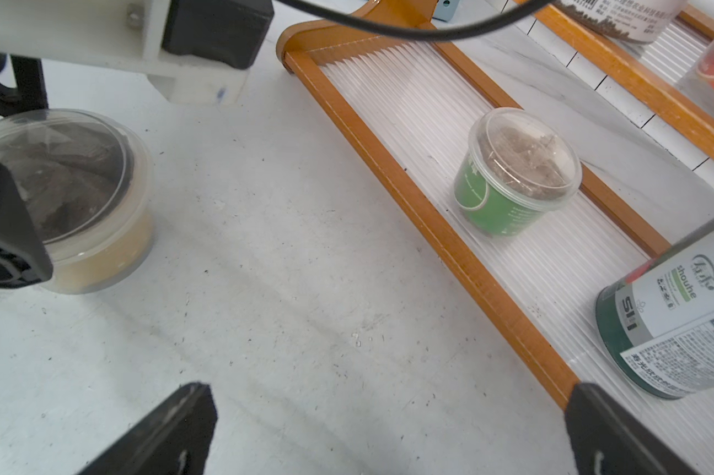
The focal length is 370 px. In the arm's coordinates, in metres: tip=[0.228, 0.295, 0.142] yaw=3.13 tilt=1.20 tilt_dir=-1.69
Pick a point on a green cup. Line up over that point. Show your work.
Green cup: pixel (521, 170)
Spot straight below the gripper: (329, 470)
Offset right in the image ≈ 0.095 m
Offset up in the image ≈ 0.143 m
Image right, in the arm's axes = (cos(yaw), sin(yaw)) = (cos(3.13), sin(3.13)) = (-1.000, 0.012)
Image up, in the arm's axes = (-sin(yaw), cos(yaw)) = (-0.012, -1.000)
Move = offset right × image right + offset up × image up = 0.095 × (-1.000, 0.012) + 0.143 × (-0.012, -1.000) = (-0.097, -0.142) m
Target = tip + move = (0.228, 0.295) + (-0.097, -0.142) = (0.131, 0.153) m
Length of the move = √((-0.097)² + (-0.142)²) = 0.172 m
Lined up before moving (within 0.02 m)? 0.172 ≥ 0.02, so no
